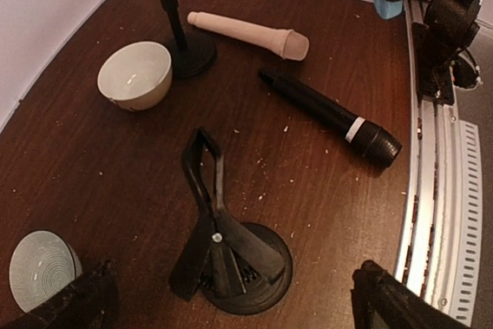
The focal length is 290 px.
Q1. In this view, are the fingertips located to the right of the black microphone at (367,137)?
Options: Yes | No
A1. No

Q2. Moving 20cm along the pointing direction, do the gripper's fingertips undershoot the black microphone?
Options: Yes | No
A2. Yes

